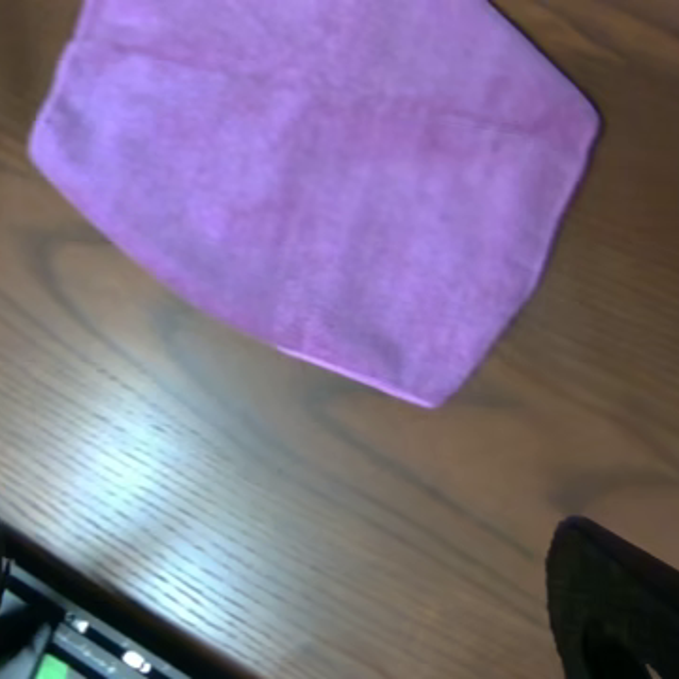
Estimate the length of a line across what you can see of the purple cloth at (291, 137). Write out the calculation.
True size ~ 29.9 cm
Opposite edges: (71, 45), (548, 245)
Size in pixels = sqrt((548 - 71)**2 + (245 - 45)**2) = 517 px
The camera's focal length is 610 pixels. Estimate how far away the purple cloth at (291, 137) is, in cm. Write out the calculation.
Depth = focal length * true size / size in pixels = 610 * 29.9 / 517 = 35.3 cm
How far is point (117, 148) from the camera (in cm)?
36.0
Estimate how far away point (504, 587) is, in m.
0.311
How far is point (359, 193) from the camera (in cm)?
33.1
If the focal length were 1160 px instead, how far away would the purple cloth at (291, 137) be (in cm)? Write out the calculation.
Depth = focal length * true size / size in pixels = 1160 * 29.9 / 517 = 67.1 cm
